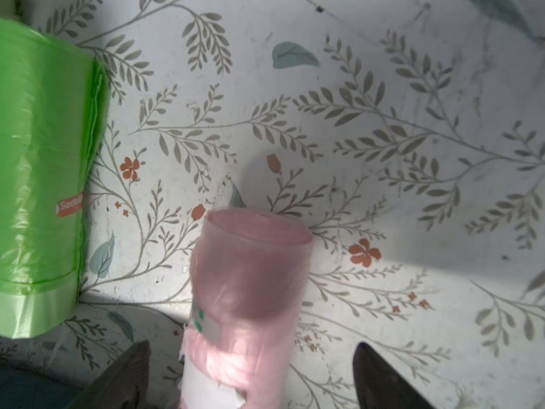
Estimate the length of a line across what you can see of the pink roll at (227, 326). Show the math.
Physical size ≈ 4.7 cm
Edges: (188, 321), (294, 335)
Size in the image = √((294 − 188)² + (335 − 321)²) = 107 px
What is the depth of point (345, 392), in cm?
14.3
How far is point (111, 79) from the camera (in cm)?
13.7
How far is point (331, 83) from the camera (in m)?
0.117
